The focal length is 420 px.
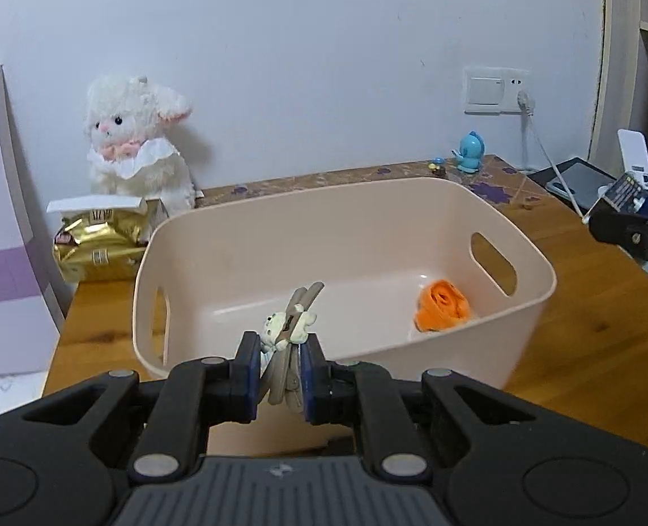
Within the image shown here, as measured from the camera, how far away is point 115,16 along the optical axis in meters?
0.489

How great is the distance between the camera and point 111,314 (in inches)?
16.91

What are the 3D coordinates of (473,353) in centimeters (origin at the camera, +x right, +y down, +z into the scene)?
(9.9, 5.9, 26.2)

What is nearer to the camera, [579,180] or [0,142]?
[0,142]

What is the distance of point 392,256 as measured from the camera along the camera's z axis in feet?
1.477

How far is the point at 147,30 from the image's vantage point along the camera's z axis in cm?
51.7

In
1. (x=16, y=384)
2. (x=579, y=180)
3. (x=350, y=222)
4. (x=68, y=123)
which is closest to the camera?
(x=350, y=222)

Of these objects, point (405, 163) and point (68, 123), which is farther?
point (405, 163)

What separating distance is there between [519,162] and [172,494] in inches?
36.31

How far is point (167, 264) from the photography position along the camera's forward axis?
1.176 ft

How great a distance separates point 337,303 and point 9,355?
630mm

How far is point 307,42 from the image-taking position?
59.5 centimetres

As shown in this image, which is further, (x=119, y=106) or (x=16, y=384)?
(x=16, y=384)

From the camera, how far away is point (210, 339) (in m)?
0.398

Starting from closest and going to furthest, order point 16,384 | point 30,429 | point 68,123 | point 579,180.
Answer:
point 30,429, point 68,123, point 16,384, point 579,180

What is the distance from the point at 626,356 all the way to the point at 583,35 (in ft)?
2.365

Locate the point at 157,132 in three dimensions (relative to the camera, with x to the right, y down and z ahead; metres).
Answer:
(-0.225, -0.178, 0.525)

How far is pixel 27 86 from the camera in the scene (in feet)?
1.638

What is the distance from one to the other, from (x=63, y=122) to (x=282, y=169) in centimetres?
38.0

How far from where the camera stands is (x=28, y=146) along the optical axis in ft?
1.810

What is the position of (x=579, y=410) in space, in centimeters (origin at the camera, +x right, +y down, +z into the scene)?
(22.9, 13.1, 30.8)

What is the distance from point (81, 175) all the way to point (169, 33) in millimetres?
277

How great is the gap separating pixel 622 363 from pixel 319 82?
1.903 feet
